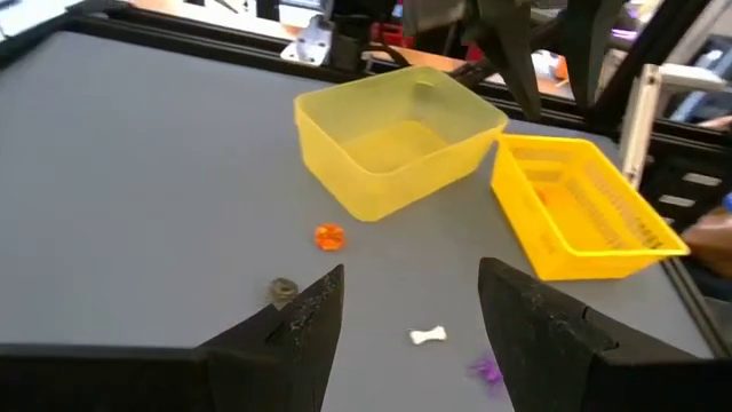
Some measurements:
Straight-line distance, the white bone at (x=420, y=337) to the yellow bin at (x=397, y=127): 259 millimeters.
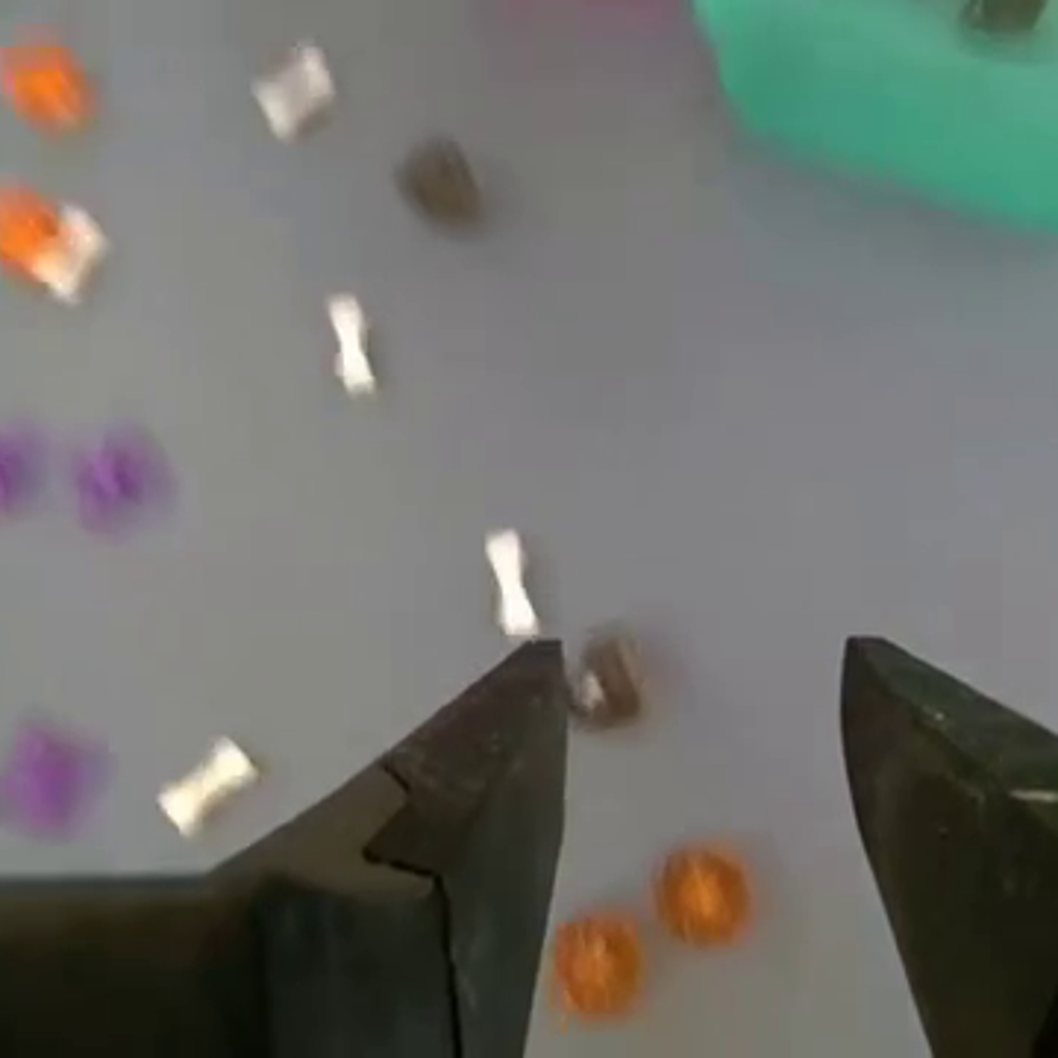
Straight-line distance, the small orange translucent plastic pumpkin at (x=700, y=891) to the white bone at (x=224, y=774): 127 millimeters.
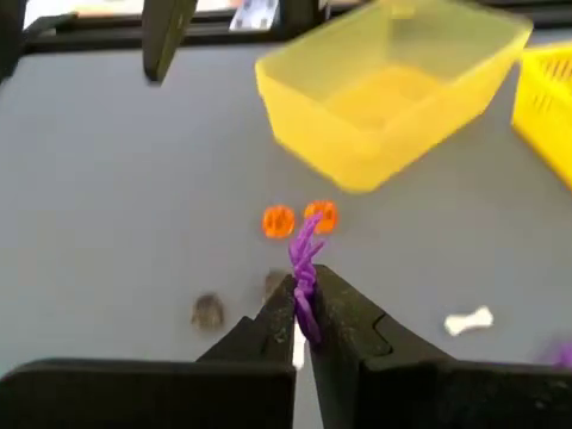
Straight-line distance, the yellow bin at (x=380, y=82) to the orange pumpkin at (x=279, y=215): 195 millimeters.
